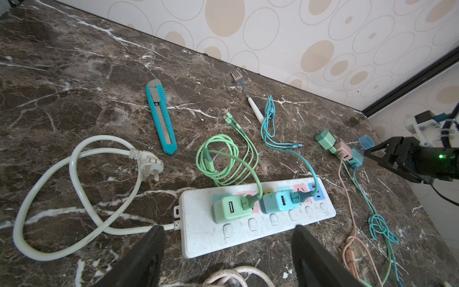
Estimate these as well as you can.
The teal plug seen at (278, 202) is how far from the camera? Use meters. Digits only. 0.229
